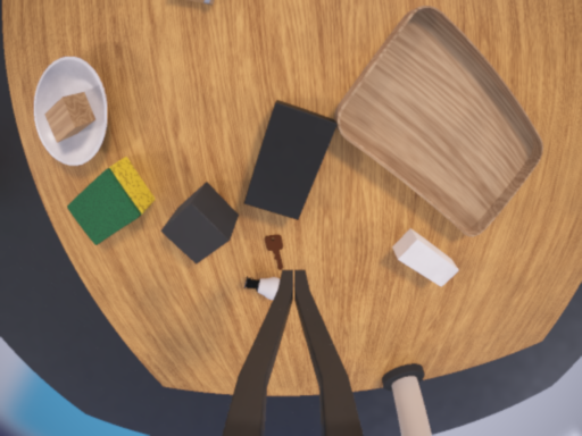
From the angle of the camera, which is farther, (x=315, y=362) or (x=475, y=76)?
(x=475, y=76)

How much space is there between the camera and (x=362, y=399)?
1.865 metres

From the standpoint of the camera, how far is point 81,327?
4.988ft

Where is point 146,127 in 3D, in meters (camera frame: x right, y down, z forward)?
(-0.146, -0.091, 0.240)

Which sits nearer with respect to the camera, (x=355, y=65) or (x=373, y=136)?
(x=355, y=65)

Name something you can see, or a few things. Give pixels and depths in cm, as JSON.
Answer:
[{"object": "box", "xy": [289, 159], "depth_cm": 23.1}, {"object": "block", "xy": [201, 224], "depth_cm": 23.7}, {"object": "tray", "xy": [441, 120], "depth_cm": 22.9}, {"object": "bulb", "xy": [264, 286], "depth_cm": 31.2}, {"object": "cube", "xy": [69, 116], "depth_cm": 19.1}, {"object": "sponge", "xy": [110, 201], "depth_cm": 23.7}]

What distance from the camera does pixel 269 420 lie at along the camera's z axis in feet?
7.071

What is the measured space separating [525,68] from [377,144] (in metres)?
0.207

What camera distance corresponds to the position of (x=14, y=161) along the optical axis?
878mm

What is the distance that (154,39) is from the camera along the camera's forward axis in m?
0.196

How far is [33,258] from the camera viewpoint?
119.8 cm

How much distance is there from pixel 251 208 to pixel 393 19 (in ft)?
0.765

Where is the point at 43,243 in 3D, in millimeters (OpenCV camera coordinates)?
(-1432, 148, 1130)

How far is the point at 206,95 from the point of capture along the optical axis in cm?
22.7

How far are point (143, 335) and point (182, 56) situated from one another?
0.451 meters

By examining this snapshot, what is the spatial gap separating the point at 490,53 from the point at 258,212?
11.86 inches

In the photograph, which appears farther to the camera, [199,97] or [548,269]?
[548,269]

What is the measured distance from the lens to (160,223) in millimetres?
296
